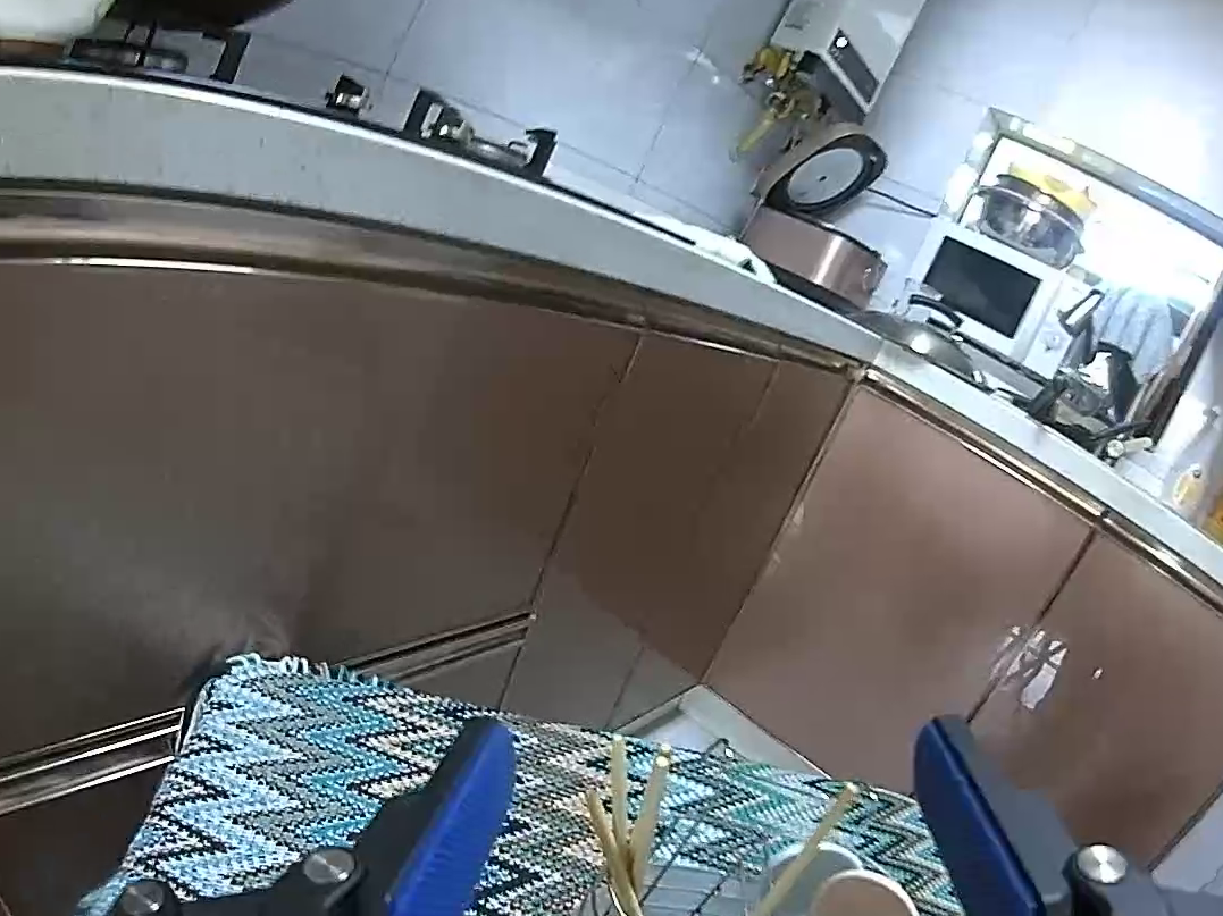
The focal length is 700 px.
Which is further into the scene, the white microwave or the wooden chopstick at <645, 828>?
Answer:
white microwave
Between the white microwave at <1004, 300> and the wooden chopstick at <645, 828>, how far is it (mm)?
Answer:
1512
